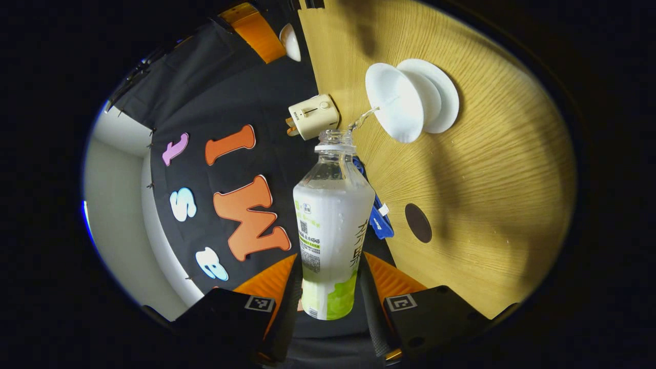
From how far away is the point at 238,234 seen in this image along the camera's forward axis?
59.8 centimetres

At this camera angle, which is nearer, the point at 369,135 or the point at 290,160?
the point at 369,135

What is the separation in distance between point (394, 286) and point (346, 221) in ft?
0.197

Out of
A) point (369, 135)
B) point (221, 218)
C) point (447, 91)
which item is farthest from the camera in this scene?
point (221, 218)

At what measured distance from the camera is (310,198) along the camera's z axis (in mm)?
92

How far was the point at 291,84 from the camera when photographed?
59.3 cm

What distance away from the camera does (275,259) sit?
0.590 metres

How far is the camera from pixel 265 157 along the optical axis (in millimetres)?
649

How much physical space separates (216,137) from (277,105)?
364 mm

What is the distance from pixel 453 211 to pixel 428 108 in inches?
5.58

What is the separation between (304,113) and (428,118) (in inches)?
18.01

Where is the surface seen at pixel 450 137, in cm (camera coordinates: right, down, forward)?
(11.6, -5.4, 11.6)

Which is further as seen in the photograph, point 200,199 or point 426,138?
point 200,199

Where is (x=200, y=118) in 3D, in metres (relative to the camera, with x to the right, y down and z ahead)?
(-0.703, -0.431, 0.617)

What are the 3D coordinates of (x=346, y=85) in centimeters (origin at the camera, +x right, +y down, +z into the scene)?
(4.2, -26.1, 30.2)

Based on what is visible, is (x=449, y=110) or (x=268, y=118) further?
(x=268, y=118)

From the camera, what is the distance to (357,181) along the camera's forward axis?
0.330 ft

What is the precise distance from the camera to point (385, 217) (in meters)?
0.483

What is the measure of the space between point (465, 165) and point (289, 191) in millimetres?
596

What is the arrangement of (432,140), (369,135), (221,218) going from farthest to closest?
(221,218) > (369,135) > (432,140)

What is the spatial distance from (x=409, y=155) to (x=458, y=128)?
115 mm

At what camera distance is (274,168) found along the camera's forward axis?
2.114ft

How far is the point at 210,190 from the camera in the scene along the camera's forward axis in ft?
2.056
